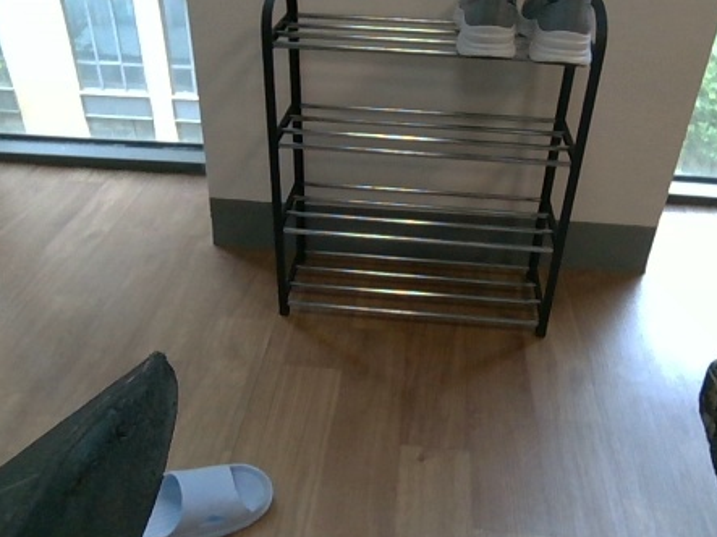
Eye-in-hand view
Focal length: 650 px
- the rack at pixel <416, 135> depth (from camera): 118.8 cm
